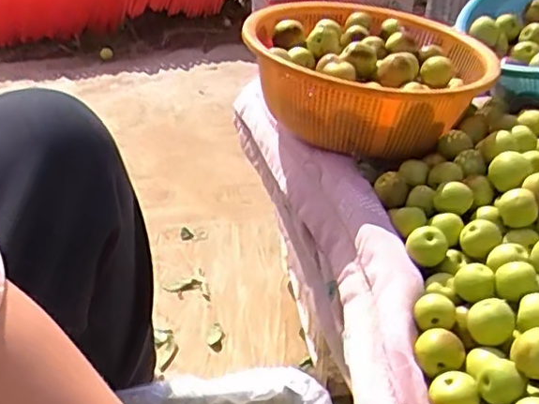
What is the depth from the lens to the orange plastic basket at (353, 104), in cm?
65.7
